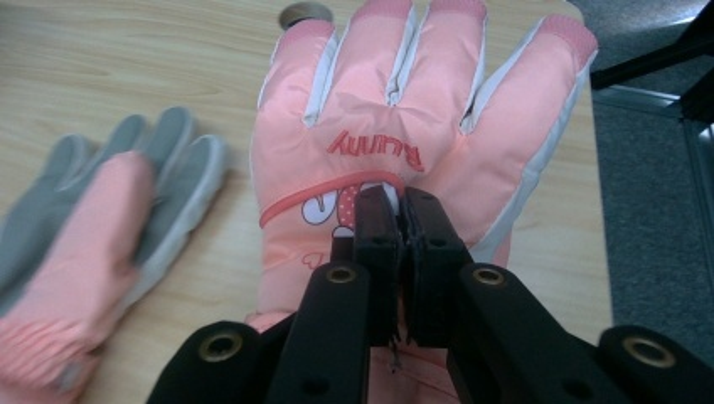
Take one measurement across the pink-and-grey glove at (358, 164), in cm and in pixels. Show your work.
Actual size ≈ 10.1 cm
Edge pixels: (253, 163), (542, 166)
Size in pixels = √((542 − 253)² + (166 − 163)²) = 289 px
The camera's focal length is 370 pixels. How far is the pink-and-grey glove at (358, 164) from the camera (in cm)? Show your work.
Depth = focal length × actual size ÷ size in pixels = 370 × 10.1 ÷ 289 = 12.9 cm
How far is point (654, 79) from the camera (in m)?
1.122
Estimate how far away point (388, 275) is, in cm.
7.9
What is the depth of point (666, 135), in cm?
102.9
